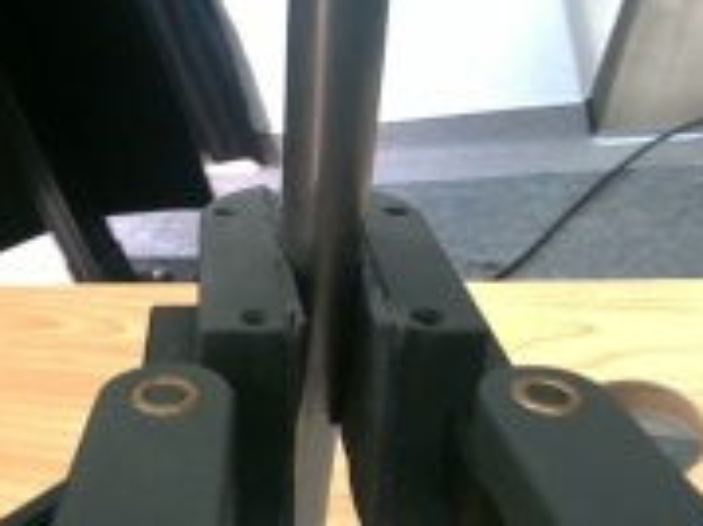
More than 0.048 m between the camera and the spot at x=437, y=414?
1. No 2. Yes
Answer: 2. Yes
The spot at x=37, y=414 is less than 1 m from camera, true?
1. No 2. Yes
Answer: 2. Yes
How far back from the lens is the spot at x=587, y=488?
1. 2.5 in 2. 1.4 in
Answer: 1. 2.5 in
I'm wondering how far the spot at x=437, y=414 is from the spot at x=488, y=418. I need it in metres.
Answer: 0.009 m
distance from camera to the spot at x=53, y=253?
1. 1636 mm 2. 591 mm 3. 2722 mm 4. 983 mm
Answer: 1. 1636 mm
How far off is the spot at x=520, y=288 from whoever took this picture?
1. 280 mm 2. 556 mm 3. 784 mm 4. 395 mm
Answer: 4. 395 mm
